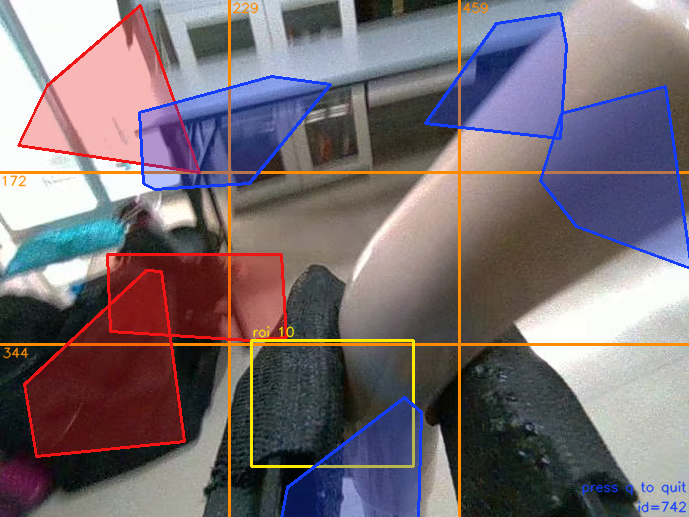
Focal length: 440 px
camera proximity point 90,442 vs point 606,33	Point 606,33
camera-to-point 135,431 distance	93.2 cm
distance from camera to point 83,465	93.1 cm
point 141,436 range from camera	94.3 cm
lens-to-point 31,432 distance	82.6 cm
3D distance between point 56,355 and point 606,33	108.2 cm
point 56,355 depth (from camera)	90.3 cm
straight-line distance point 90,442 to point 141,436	9.5 cm
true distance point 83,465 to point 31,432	15.9 cm
